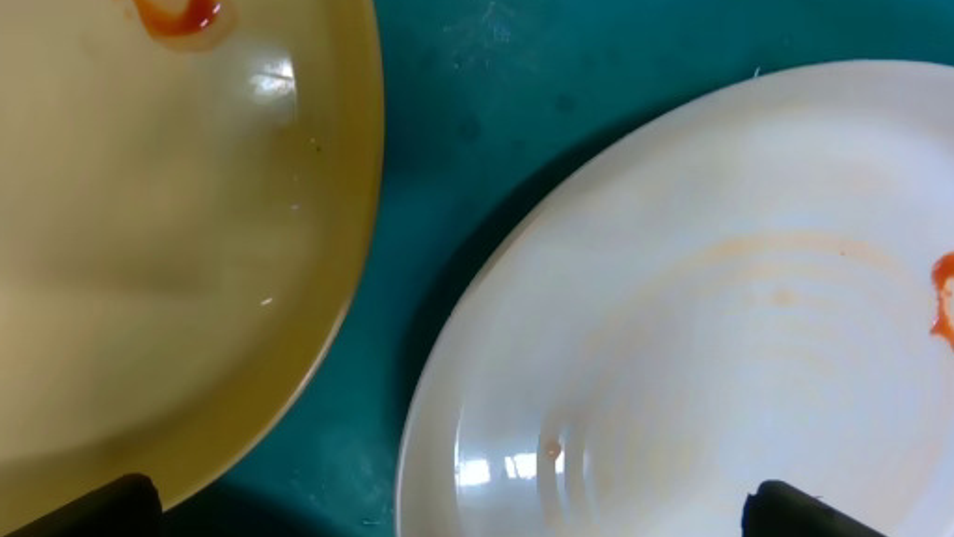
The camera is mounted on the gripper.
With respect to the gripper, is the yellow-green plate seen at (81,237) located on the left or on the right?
left

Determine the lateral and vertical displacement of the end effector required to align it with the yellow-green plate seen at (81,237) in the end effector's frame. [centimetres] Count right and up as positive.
(-7.4, 2.9)

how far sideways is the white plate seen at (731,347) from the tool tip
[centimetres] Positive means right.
7.0

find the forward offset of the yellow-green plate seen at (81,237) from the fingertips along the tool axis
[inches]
1.7

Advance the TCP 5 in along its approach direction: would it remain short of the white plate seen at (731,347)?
No

